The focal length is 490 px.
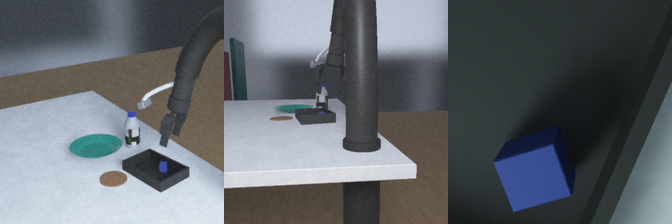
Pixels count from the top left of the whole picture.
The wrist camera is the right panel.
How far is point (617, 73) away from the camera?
0.676ft

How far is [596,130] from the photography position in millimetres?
213

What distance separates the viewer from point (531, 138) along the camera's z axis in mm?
207

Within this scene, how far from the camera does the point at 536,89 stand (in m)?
0.211

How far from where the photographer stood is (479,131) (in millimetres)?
218

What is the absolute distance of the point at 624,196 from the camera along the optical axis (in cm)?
22.3
